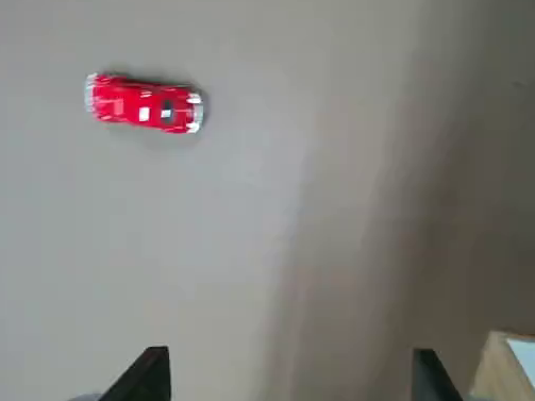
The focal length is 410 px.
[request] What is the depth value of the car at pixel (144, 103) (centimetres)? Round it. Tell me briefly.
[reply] From the lens, the car at pixel (144, 103) is about 39 centimetres away.
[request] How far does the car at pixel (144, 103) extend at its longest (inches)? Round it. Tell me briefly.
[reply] The longest visible dimension of the car at pixel (144, 103) is 5 inches.
